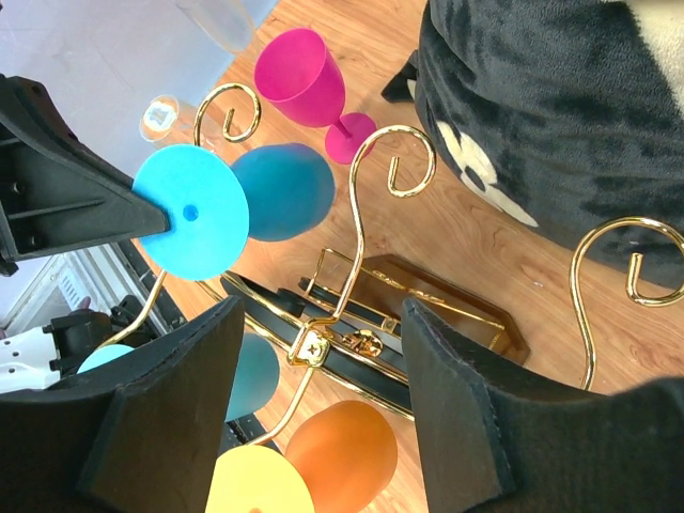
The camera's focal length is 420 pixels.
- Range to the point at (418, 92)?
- 465 mm
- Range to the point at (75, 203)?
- 226 mm
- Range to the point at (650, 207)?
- 255 mm
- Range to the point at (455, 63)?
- 306 mm
